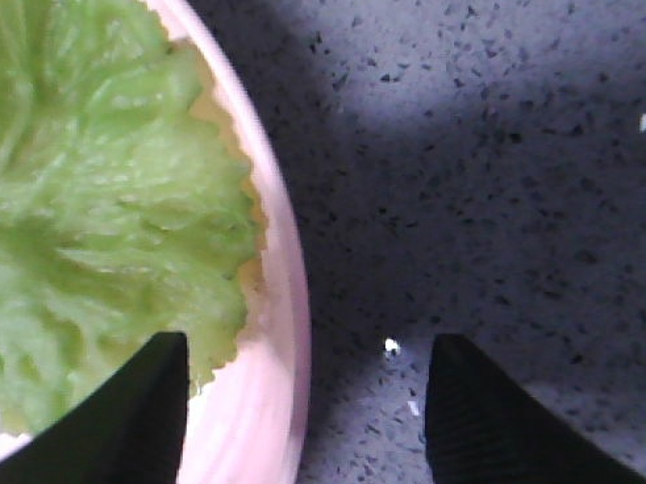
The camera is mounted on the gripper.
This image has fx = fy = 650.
Input: Is the spot at pixel 153,375 more distant from the camera than 4.2 cm? Reply YES or NO.
Output: YES.
Input: What's the depth of the spot at pixel 37,125 in this frame in cm? Digits only.
Output: 13.4
Input: Find the distance between the spot at pixel 98,8 and the camera. (in cm) Digits only.
Output: 12.9
Input: What's the camera's distance to the spot at pixel 504,308 in cm? Digits only.
Output: 13.7
Input: Estimate how far from the lens the spot at pixel 278,439 is. (in cm) Digits only.
Output: 14.0
Input: Compare the spot at pixel 203,254 with the spot at pixel 495,416: which one is closer to the camera?
Output: spot at pixel 495,416
Input: Work out how far the spot at pixel 203,254 is from the spot at pixel 98,8. (in cm) Digits only.
Output: 5.4
